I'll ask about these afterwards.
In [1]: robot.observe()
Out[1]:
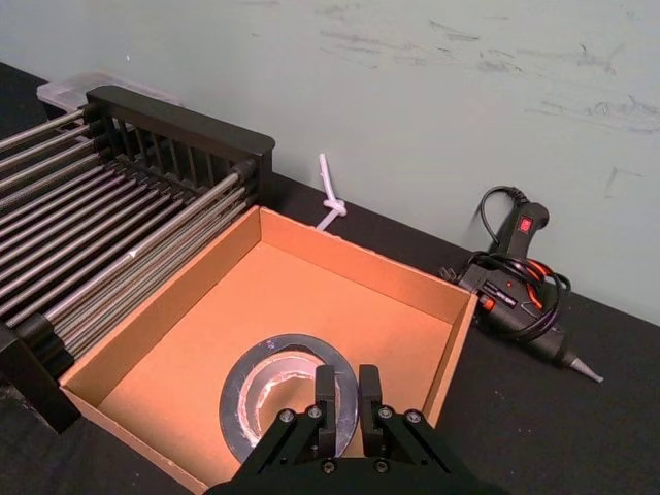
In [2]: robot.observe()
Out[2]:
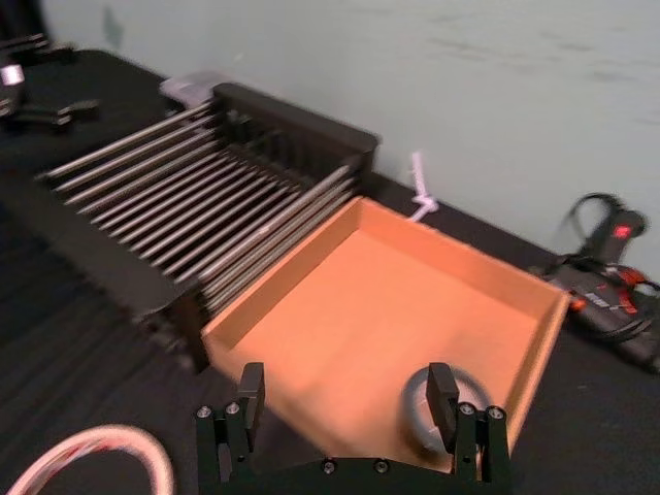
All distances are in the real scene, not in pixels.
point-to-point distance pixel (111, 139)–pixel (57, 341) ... 31.9 centimeters
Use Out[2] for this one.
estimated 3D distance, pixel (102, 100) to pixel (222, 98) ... 29.4 centimeters
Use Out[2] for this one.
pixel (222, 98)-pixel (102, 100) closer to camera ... pixel (222, 98)
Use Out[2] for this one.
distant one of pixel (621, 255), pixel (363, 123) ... pixel (363, 123)
